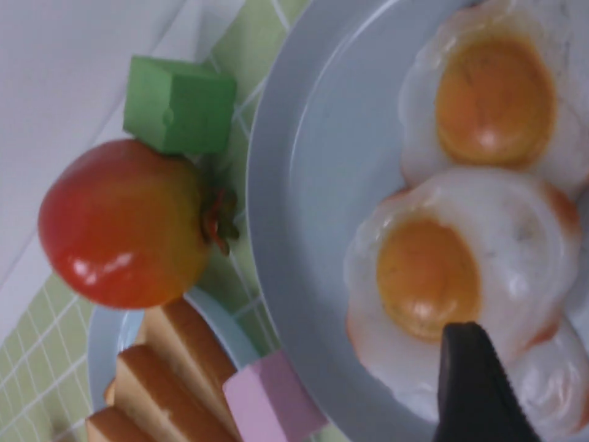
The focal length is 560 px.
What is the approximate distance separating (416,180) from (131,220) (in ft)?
0.405

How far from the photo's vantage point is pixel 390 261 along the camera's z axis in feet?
0.617

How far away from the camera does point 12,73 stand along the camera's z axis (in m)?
0.294

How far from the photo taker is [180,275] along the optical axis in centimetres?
26.3

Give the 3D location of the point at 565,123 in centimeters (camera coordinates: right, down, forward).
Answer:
(7.7, -2.8, 15.5)

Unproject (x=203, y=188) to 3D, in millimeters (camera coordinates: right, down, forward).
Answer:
(-43, -16, 270)

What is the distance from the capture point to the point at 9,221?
44.2 cm

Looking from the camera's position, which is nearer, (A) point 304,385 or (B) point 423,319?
(B) point 423,319

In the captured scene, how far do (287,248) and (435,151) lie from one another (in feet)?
0.282

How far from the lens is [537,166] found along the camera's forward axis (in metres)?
0.162

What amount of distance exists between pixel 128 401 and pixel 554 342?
0.769 feet

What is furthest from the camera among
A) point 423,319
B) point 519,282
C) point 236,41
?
point 236,41

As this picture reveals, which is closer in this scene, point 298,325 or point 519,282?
point 519,282

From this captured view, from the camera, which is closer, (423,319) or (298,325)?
(423,319)

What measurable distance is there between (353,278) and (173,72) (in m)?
0.120

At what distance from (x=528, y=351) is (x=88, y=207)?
0.591ft

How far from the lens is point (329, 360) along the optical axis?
0.765 ft

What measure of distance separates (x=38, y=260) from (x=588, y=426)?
439mm

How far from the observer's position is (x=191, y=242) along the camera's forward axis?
0.263 metres

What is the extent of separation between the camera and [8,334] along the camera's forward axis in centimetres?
56.9

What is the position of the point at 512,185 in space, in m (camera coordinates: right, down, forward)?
(0.065, -0.011, 0.164)

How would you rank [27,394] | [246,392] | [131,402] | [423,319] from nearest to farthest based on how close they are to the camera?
[423,319], [246,392], [131,402], [27,394]

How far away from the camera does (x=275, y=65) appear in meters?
0.222
